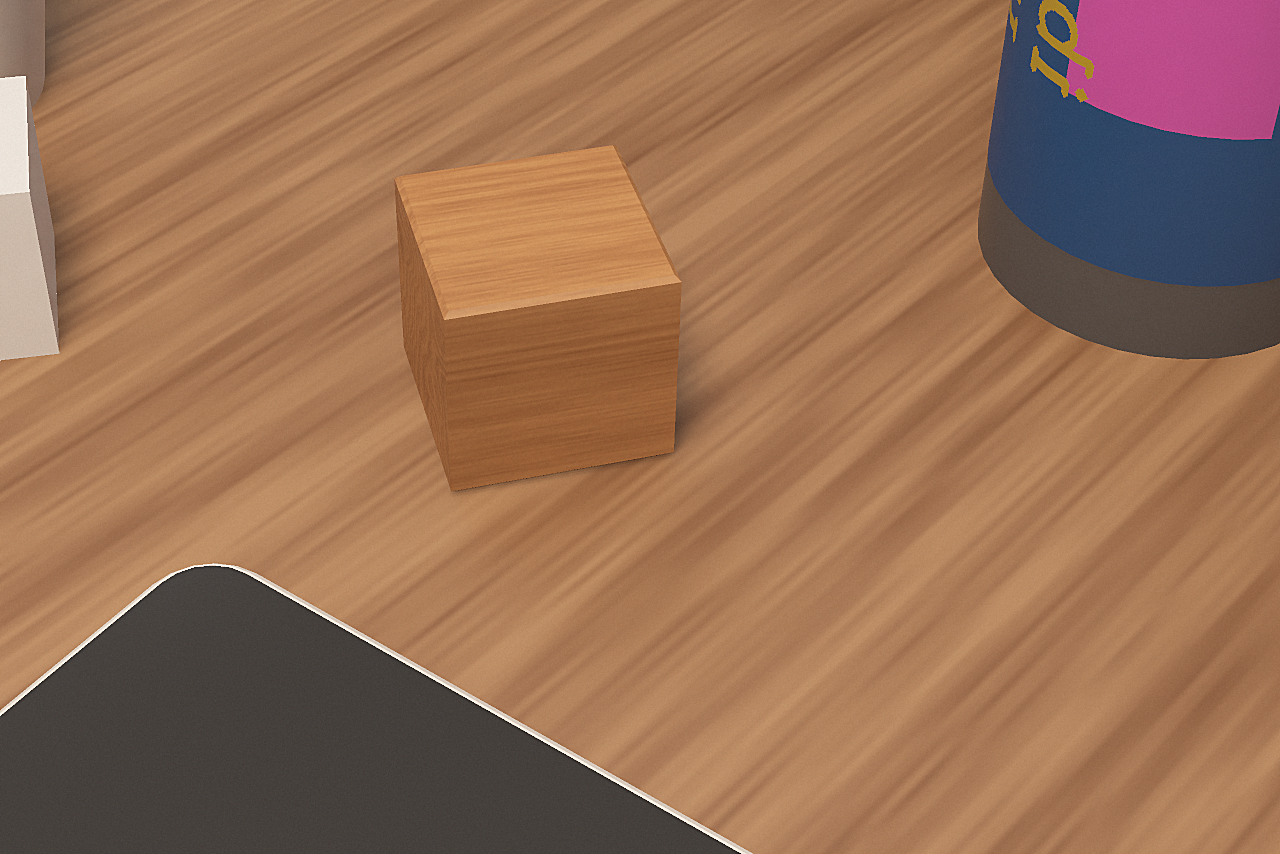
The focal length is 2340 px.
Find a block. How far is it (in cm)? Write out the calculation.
Pixel: (538, 315)
Endpoints: (520, 159), (565, 470)
Apparent size = sqrt((565 - 520)^2 + (470 - 159)^2) = 314 px
Actual size ≈ 4.7 cm
Distance from the camera = focal length * actual size / apparent size = 2340 * 4.7 / 314 = 35.0 cm
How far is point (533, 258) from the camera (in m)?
0.335
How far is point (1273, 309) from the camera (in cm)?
37.3
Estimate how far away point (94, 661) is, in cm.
31.1
